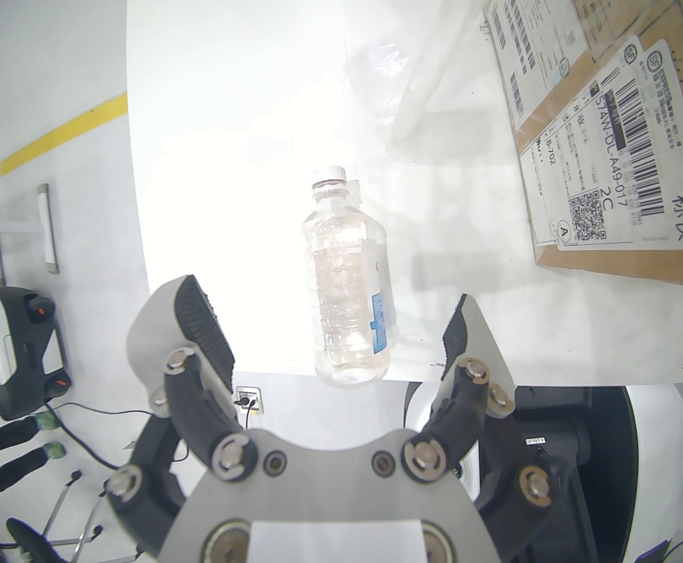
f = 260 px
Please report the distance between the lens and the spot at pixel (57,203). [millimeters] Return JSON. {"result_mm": 1292}
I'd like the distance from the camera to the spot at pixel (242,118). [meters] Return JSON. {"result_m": 0.265}
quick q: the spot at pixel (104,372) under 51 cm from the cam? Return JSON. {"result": false}
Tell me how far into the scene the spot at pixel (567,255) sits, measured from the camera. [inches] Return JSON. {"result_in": 6.2}
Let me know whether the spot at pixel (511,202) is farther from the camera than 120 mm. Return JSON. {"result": true}
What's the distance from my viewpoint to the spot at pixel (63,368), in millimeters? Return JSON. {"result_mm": 1340}
